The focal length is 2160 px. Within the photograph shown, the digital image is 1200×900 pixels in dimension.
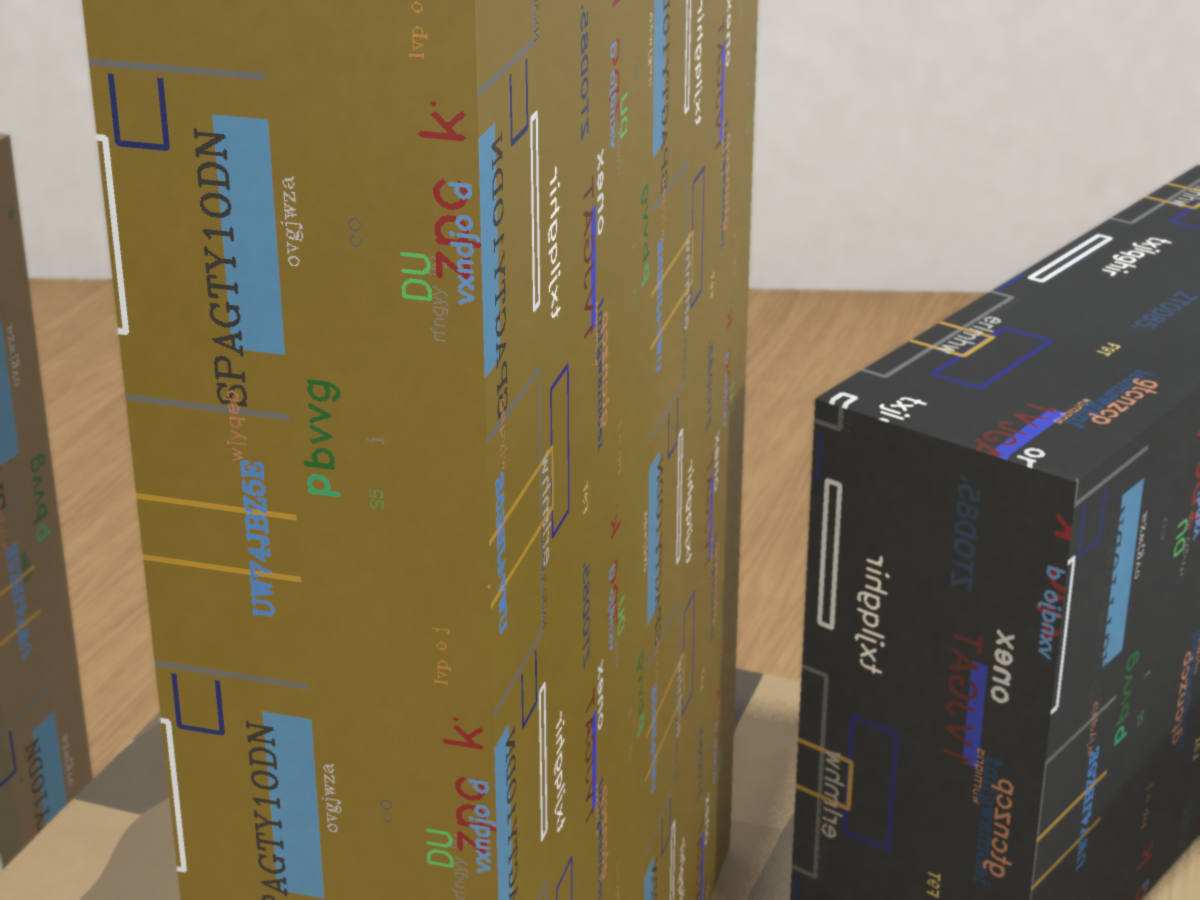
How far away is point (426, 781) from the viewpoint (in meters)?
0.34

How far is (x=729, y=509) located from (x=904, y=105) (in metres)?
2.40

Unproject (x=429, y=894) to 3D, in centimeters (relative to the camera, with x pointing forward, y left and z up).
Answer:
(34.6, 2.7, -7.1)

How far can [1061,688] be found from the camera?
0.46m

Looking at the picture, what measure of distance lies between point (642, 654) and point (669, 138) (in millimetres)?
102

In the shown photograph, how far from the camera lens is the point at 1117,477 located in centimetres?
44.7

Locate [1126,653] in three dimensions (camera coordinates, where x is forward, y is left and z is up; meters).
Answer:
(0.481, -0.117, -0.045)

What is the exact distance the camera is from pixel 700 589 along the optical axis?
47.8 centimetres

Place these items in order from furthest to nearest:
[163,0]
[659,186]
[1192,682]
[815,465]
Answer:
[1192,682], [815,465], [659,186], [163,0]

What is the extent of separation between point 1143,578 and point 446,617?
0.21 m

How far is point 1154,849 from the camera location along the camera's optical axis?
53.8 cm

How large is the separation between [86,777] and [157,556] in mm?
464

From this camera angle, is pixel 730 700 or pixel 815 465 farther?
pixel 730 700

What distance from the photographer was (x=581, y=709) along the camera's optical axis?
0.38 m

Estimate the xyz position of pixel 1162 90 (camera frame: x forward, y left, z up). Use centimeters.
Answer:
(280.0, -72.8, 46.5)

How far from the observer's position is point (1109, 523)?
45.0 cm

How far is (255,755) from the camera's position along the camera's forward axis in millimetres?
343

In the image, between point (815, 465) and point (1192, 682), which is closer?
point (815, 465)

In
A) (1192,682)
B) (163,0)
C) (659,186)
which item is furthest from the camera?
(1192,682)

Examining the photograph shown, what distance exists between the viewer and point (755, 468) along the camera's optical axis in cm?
247.1

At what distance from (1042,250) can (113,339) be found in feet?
4.05

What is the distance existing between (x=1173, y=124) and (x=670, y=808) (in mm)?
2507
